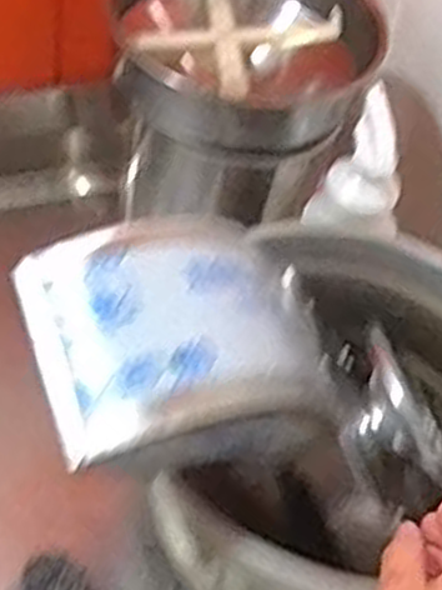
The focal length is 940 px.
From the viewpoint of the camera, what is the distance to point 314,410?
0.593m

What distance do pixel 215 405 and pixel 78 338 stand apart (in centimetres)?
8.4

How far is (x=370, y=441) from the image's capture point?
72.8 cm

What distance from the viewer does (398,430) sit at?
72.1cm

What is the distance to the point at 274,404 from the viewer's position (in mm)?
560

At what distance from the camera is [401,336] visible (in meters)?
0.802

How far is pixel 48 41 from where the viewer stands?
97.7 centimetres

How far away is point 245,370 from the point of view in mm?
545

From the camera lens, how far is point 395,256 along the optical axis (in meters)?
0.784

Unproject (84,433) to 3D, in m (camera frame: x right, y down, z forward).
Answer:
(-0.073, 0.072, 0.511)

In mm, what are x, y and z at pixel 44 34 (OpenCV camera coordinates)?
(-188, -277, 968)

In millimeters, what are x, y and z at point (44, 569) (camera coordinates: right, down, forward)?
(-137, 208, 757)

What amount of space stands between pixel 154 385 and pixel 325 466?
7.20 inches

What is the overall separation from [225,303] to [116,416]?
0.096m

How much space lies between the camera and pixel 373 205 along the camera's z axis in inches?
31.73

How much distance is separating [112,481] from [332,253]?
273mm

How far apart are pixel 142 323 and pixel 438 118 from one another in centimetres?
60.7

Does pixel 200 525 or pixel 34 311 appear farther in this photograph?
pixel 200 525

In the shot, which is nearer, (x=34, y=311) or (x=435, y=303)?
(x=34, y=311)

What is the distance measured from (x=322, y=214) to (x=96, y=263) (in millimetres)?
326
